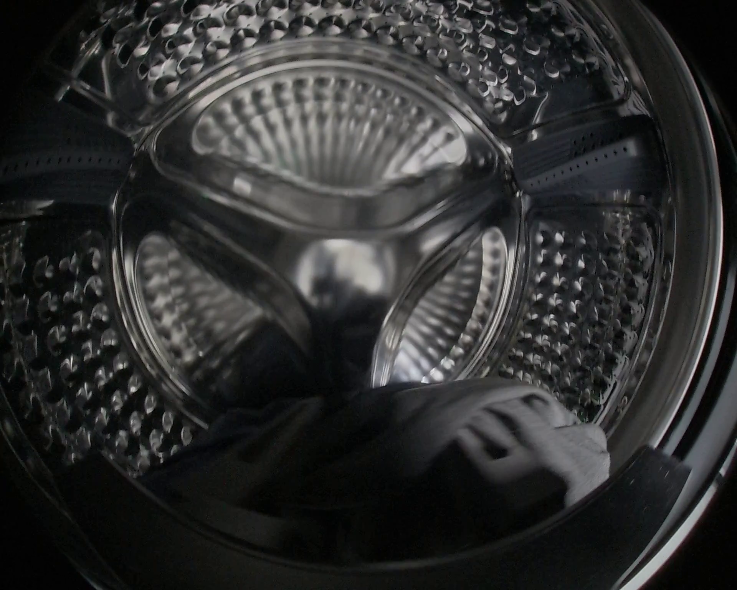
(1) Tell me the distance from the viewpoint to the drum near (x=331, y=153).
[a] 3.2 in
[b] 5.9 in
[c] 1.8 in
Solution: [b]
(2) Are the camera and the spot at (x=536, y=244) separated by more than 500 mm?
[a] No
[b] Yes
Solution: [a]
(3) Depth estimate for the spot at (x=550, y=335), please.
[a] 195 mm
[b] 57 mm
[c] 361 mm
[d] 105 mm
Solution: [a]
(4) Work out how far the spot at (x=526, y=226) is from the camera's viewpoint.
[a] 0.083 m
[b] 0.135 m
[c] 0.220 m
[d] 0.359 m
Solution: [c]
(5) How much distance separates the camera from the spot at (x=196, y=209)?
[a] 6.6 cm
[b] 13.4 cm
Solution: [b]
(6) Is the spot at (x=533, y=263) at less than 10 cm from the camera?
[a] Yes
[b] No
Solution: [b]
